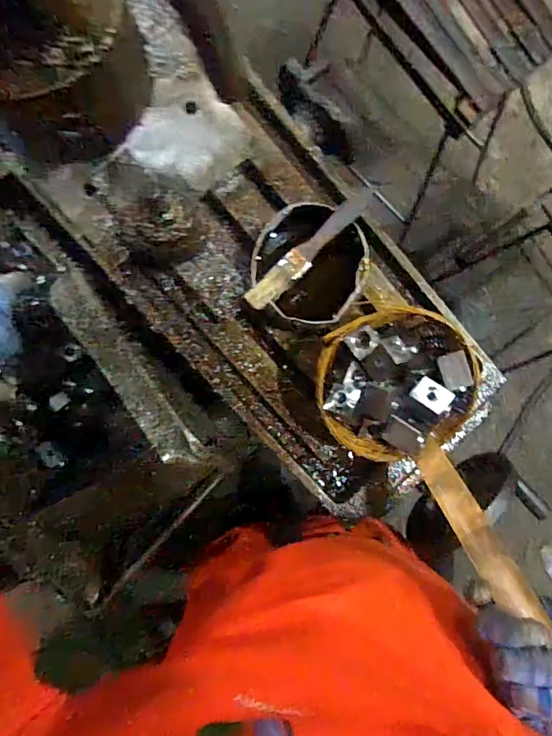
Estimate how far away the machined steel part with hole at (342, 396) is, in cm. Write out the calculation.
Edge pixels: (351, 382), (334, 415)
Actual size parallel to the image plane: about 3.2 cm
Size in pixels = sqrt((351 - 334)^2 + (415 - 382)^2) = 37 px
Focal length: about 460 px
Distance = focal length * actual size / size in pixels = 460 * 3.2 / 37 = 39.8 cm
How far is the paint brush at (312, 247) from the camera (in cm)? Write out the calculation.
Edge pixels: (250, 307), (372, 190)
Actual size parallel to the image plane: about 15.0 cm
Size in pixels = sqrt((372 - 250)^2 + (307 - 190)^2) = 169 px
Distance = focal length * actual size / size in pixels = 460 * 15.0 / 169 = 40.8 cm
